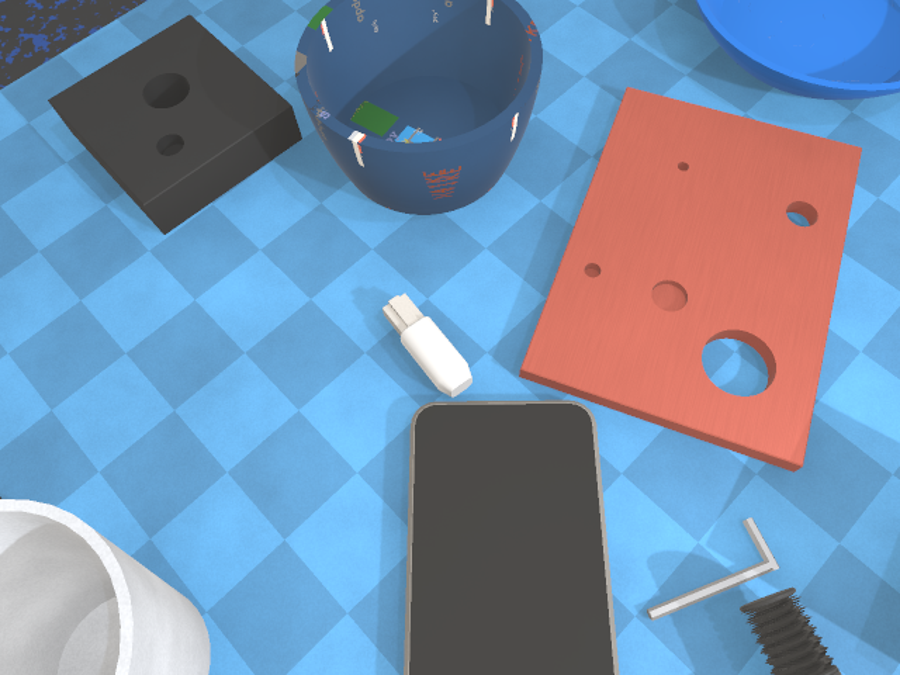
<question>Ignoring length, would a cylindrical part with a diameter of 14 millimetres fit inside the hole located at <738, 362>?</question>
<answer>yes</answer>
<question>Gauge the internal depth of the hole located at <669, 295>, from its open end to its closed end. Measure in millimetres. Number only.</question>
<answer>3</answer>
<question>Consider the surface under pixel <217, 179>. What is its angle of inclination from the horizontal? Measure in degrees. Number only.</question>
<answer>90</answer>
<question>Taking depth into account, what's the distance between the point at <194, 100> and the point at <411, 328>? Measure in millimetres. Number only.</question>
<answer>154</answer>
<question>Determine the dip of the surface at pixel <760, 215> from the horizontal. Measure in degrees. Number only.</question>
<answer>0</answer>
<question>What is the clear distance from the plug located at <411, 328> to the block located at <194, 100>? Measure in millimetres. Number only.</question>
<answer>102</answer>
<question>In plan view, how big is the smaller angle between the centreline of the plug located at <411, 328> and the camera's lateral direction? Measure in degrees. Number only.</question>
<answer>53</answer>
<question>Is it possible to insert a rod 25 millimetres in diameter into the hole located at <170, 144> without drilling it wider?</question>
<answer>no</answer>
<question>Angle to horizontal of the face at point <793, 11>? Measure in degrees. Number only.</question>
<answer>0</answer>
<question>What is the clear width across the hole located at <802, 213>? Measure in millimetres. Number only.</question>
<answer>13</answer>
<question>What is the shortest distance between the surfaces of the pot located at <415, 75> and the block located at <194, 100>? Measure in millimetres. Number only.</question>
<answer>14</answer>
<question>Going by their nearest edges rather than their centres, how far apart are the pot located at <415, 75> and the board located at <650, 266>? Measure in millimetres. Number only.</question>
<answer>36</answer>
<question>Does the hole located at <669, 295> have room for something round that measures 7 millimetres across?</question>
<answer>yes</answer>
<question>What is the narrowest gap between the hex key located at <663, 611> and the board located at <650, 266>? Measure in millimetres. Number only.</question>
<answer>23</answer>
